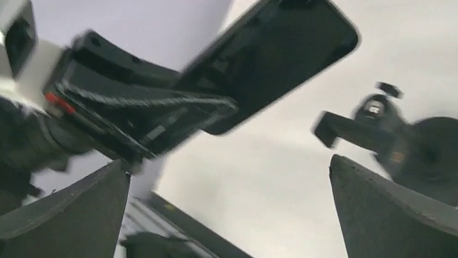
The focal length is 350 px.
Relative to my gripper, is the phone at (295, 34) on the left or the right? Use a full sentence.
For alignment with the phone at (295, 34), the direction of travel is right.
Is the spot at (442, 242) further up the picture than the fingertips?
Nope.
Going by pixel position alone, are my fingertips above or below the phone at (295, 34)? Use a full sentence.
The fingertips appear below the phone at (295, 34) in the 2D image.
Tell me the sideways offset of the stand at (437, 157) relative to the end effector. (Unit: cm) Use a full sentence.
I need to move sideways to line up with the stand at (437, 157), and the move is 23.7 cm right.
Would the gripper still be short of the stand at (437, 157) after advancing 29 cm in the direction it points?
nope
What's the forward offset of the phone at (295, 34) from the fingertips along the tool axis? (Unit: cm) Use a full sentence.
The approach-axis offset between the TCP and the phone at (295, 34) is 10.2 cm.
